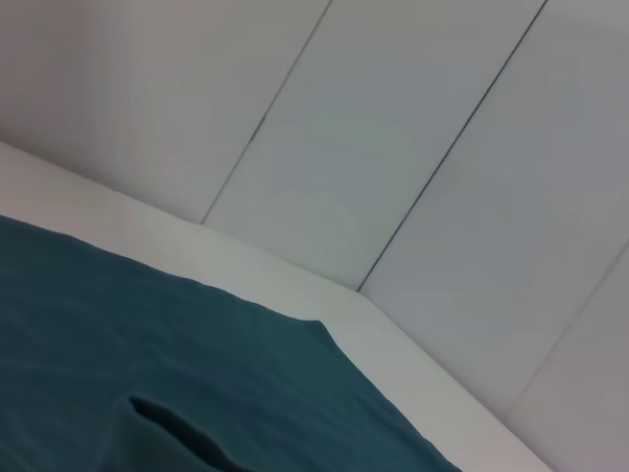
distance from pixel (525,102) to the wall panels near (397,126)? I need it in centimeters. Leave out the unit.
22.7

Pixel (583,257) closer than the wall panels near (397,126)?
Yes.

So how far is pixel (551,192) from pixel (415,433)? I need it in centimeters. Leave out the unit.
54.9

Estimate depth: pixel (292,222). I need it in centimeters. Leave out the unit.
110.9

